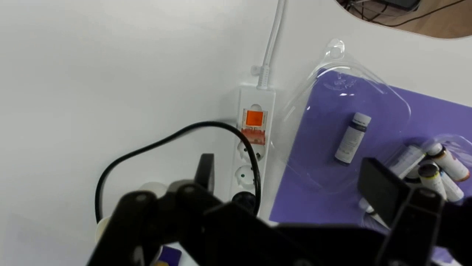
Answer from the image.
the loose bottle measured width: 1.0 inches
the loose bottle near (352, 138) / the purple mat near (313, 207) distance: 5.4 inches
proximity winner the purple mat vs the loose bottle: The loose bottle
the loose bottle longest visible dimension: 3.0 inches
